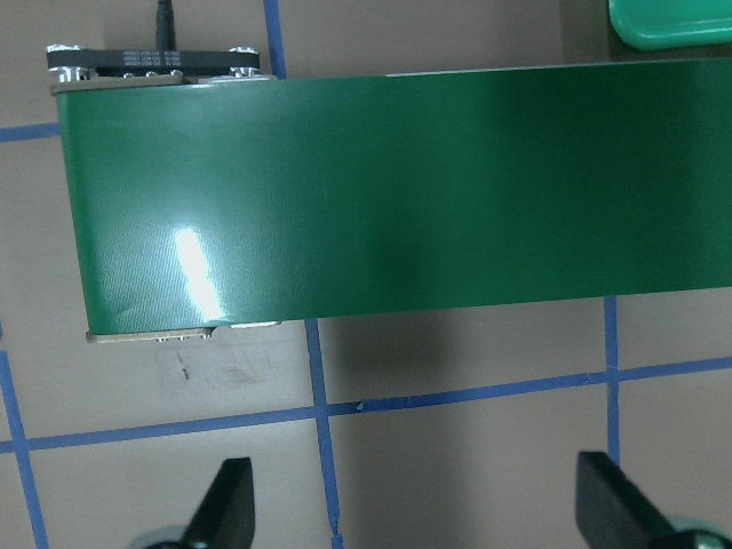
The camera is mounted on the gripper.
Q1. Camera-to-spot at pixel x=459, y=61 range? Use a full sentence.
A1. Judging by eye, the spot at pixel x=459, y=61 is 39.4 cm from the camera.

Q2. depth of the spot at pixel x=74, y=499
Use a full sentence.
A2. From where the picture was taken, the spot at pixel x=74, y=499 is about 43.1 cm away.

Q3. Checking: how far is the spot at pixel x=142, y=176 from my camera right now? Use a full sentence.
A3. Looking through the camera, the spot at pixel x=142, y=176 is about 32.5 cm away.

Q4. Tell me how far into the scene the spot at pixel x=152, y=89 sits, measured from the camera. Use a full sentence.
A4. Along the camera's viewing axis, the spot at pixel x=152, y=89 is 31.8 cm out.

